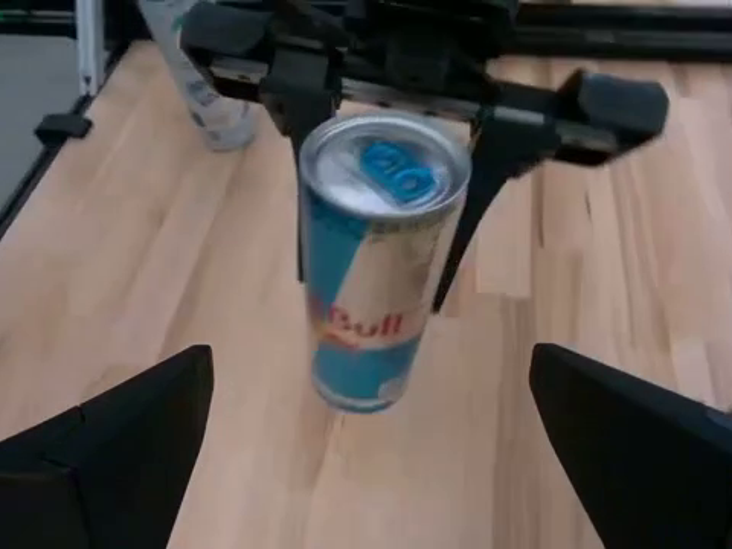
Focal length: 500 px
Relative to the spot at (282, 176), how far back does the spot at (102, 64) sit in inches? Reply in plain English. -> I'd say 3.4 inches.
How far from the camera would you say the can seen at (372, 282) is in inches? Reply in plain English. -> That's 6.1 inches.
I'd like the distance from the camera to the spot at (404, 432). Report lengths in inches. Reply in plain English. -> The spot at (404, 432) sits about 13.2 inches away.
